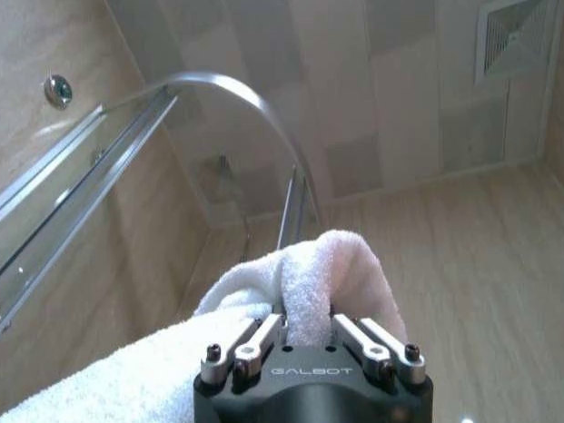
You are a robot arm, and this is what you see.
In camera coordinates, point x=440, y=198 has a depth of 158.7 cm.
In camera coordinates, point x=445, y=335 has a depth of 114.4 cm.
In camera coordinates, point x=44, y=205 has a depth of 110.0 cm.
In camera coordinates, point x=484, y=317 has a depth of 113.3 cm.
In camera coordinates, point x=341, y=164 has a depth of 171.8 cm.
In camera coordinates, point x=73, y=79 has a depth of 133.0 cm.
